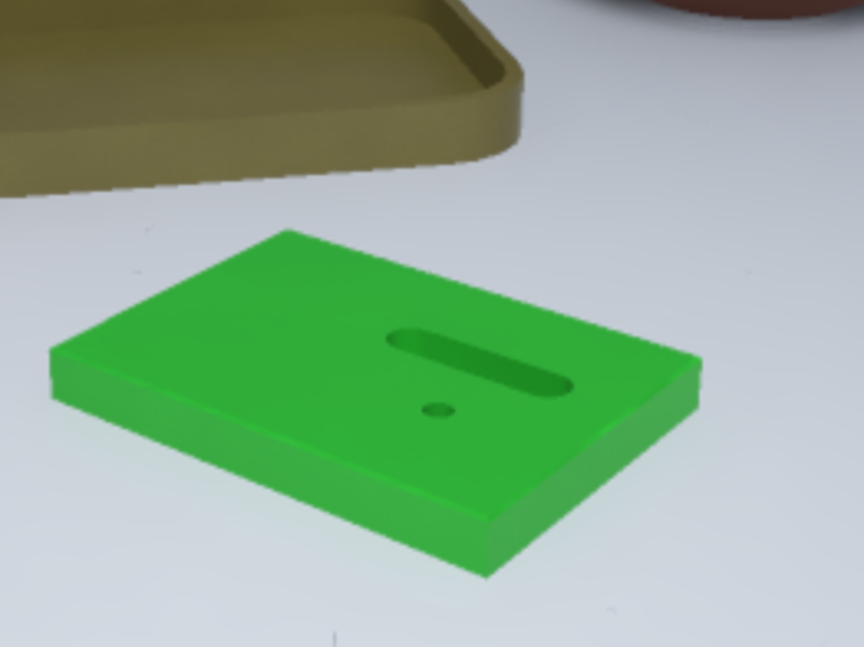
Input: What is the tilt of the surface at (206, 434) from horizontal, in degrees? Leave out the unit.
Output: 90
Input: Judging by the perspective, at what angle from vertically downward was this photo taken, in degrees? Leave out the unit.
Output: 64
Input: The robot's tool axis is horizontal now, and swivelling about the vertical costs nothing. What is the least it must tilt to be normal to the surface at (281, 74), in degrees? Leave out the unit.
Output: 90
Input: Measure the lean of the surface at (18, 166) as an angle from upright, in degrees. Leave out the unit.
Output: 0
